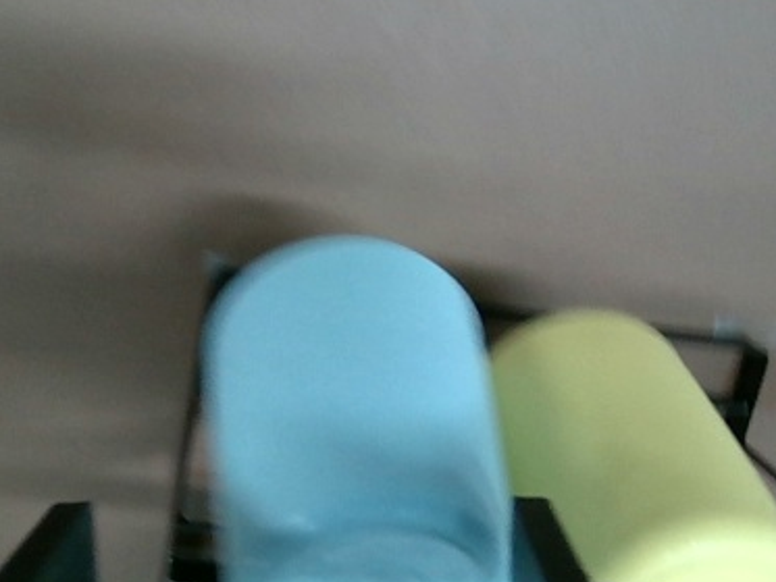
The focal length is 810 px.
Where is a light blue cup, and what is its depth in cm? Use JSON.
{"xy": [365, 501], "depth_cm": 15.7}
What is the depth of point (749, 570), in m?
0.17
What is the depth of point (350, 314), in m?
0.19
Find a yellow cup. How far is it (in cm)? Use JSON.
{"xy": [614, 437], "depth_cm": 19.5}
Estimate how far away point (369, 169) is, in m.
0.30
